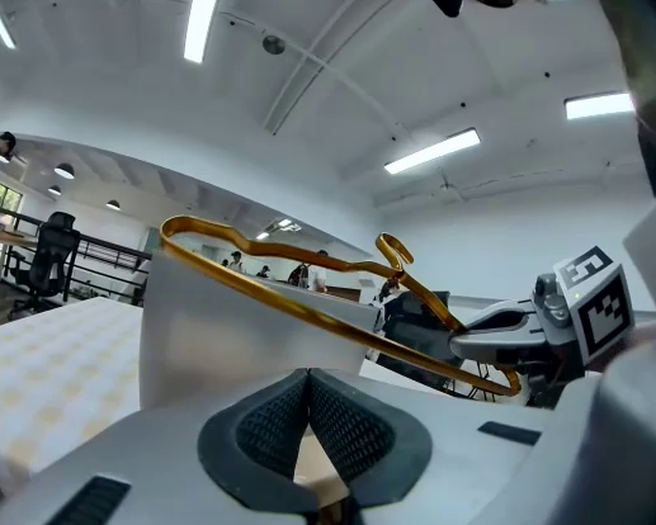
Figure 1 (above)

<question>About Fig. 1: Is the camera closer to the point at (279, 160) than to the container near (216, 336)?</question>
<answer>No</answer>
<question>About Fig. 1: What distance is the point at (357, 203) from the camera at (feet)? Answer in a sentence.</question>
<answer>It's 14.6 feet away.</answer>
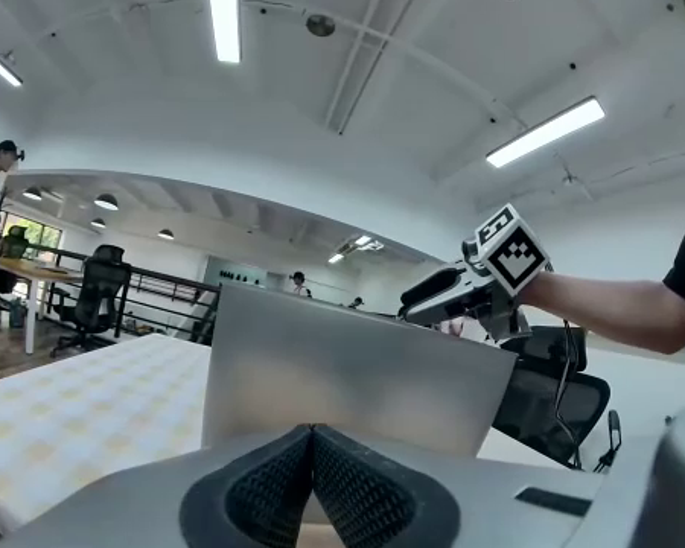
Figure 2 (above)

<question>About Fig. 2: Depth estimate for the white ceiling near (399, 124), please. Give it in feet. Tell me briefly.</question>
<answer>10.5 feet, roughly.</answer>
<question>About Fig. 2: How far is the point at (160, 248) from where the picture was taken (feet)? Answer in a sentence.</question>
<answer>The camera is 15.4 feet from the point at (160, 248).</answer>
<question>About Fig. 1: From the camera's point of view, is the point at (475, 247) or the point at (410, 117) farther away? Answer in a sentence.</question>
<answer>The farther one is the point at (475, 247).</answer>
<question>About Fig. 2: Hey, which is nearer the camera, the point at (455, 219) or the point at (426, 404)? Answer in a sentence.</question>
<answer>That's the point at (426, 404).</answer>
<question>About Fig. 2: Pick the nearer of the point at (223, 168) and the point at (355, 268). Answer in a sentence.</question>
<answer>The closer one is the point at (223, 168).</answer>
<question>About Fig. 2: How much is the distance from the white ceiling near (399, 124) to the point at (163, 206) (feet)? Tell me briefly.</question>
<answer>Straight line: 17.7 feet.</answer>
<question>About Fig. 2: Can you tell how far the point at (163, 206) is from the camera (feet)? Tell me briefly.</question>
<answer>15.4 feet.</answer>
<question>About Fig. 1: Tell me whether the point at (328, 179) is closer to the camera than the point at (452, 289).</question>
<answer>No</answer>
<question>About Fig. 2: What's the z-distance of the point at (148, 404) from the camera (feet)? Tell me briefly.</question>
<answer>Close to 1.0 feet.</answer>
